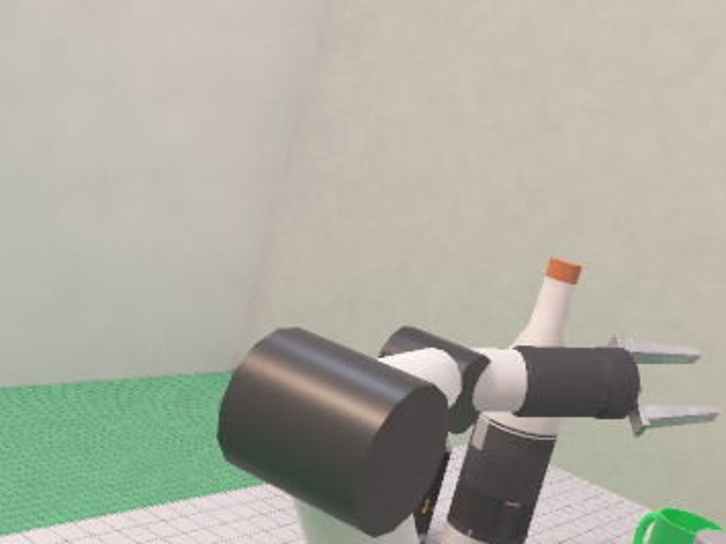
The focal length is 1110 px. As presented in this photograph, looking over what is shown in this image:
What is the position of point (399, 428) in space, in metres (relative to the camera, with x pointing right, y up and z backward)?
(0.014, -0.062, -0.436)

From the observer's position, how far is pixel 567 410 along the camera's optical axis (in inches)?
35.06

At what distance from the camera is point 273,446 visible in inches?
17.50

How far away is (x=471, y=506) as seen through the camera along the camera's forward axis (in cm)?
99.8

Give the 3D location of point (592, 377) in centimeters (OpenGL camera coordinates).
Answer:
(18.5, -8.6, -88.8)

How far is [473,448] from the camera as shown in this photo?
3.299ft

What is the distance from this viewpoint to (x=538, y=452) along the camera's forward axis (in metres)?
0.986

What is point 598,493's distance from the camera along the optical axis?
1378 mm

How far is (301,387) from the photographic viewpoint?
1.457 feet

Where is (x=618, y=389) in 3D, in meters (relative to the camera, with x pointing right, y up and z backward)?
(0.207, -0.096, -0.892)

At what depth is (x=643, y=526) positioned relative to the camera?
1087mm

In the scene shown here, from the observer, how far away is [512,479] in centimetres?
98.5
